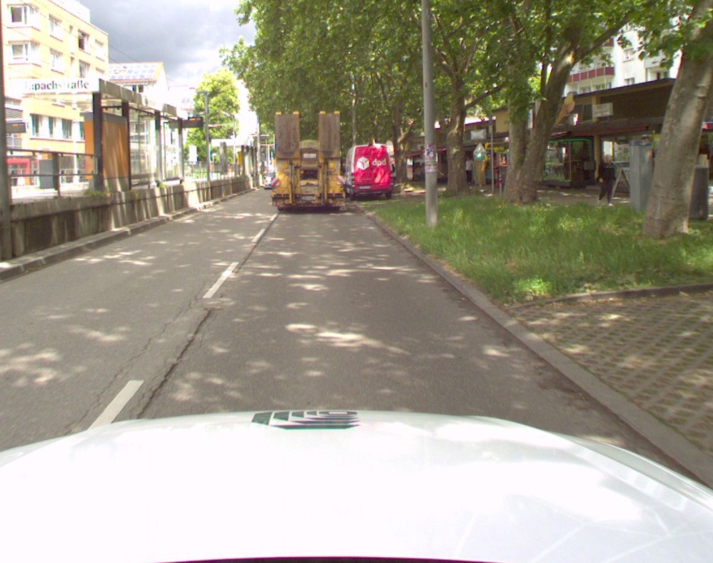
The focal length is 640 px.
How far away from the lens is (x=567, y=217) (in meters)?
13.0

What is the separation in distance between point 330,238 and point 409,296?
6.70 meters

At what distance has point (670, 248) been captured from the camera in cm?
813

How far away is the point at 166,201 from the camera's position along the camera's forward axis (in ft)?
66.6

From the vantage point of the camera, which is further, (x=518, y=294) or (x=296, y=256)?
(x=296, y=256)

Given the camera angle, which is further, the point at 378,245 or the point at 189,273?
the point at 378,245

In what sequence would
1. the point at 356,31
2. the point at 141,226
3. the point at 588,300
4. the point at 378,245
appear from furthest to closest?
1. the point at 356,31
2. the point at 141,226
3. the point at 378,245
4. the point at 588,300

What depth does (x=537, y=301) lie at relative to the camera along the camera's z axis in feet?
23.9

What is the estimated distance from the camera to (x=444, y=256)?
32.4ft

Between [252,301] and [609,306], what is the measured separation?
3850 mm

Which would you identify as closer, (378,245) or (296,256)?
(296,256)

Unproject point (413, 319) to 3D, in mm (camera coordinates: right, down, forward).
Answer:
(548, 356, 6904)

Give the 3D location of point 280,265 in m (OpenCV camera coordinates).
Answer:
(-1.28, -0.27, 10.47)

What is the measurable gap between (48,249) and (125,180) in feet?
17.7

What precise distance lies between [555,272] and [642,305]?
3.76ft

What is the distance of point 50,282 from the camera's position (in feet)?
28.5

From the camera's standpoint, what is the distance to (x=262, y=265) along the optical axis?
411 inches

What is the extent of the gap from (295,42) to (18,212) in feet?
90.2

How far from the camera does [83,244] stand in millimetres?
11979

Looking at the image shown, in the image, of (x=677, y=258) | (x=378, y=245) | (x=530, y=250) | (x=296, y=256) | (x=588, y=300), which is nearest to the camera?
(x=588, y=300)

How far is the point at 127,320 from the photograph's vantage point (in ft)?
21.7

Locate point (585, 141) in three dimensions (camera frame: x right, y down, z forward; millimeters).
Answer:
(10945, -6759, 31657)

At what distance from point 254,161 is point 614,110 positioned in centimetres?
3206
